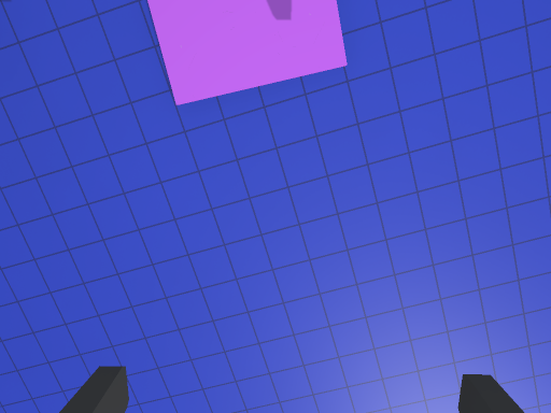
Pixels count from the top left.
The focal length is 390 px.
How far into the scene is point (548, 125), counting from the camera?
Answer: Roughly 16.3 centimeters from the viewpoint.
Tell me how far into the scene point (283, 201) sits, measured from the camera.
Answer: About 17.5 centimeters from the camera.
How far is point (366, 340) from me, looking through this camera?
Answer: The camera is 19.1 centimeters from point (366, 340).
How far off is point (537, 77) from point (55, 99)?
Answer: That's roughly 20.0 centimeters.
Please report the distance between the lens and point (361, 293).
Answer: Depth: 18.5 centimeters.
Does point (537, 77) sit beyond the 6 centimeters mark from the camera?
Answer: yes
